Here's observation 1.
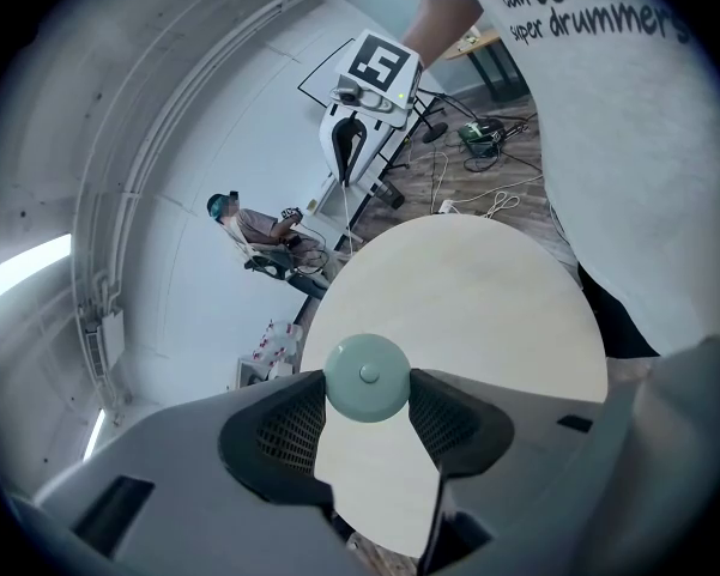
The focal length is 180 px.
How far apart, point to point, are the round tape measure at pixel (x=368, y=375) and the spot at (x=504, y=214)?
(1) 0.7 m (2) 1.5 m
2
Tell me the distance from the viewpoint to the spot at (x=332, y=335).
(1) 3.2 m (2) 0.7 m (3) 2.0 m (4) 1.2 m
2
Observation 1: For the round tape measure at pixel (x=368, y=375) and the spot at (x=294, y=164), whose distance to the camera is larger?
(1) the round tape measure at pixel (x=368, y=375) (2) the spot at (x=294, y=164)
2
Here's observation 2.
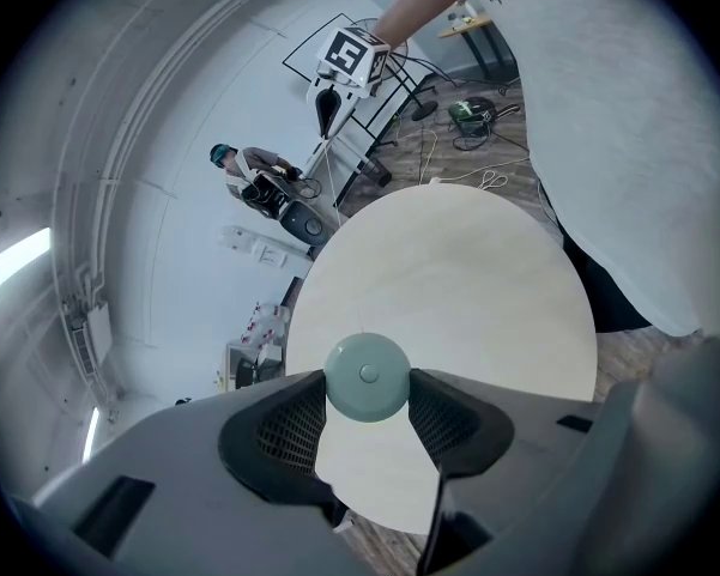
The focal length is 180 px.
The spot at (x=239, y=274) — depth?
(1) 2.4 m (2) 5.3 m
1
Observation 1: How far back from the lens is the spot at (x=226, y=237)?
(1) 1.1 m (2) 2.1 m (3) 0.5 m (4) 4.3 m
2
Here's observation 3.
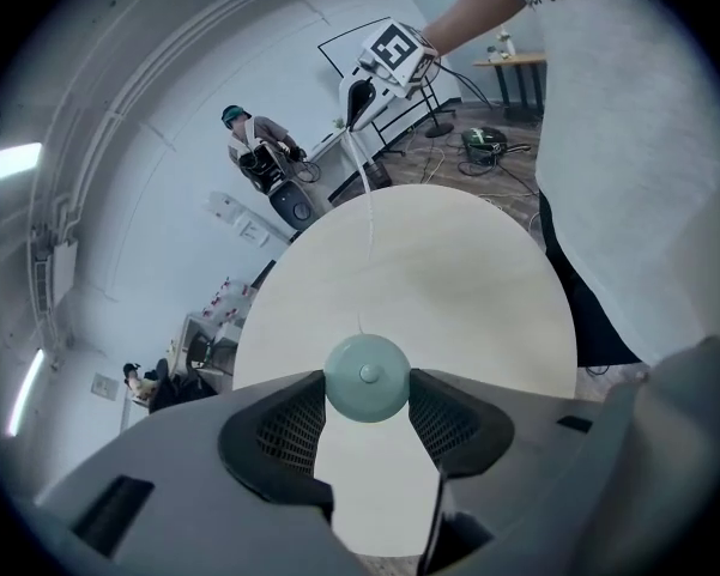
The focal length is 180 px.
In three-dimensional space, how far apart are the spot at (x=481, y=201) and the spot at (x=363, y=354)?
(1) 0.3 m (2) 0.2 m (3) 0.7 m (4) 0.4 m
4
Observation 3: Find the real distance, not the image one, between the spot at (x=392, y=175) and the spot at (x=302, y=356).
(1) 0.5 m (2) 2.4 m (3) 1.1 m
2
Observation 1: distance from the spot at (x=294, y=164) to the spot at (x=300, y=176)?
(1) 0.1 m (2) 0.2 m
2
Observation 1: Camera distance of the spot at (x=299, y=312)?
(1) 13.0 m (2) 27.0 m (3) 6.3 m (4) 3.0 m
4
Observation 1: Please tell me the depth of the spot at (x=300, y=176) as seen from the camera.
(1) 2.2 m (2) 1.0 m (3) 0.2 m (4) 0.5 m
1
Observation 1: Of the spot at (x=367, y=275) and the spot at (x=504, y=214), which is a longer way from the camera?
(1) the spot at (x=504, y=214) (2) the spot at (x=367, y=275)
1
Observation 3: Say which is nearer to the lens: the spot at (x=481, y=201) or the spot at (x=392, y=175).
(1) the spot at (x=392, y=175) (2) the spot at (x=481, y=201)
2
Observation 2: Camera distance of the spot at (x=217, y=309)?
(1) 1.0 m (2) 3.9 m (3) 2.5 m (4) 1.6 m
3
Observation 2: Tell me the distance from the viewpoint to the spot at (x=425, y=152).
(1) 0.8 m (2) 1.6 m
2
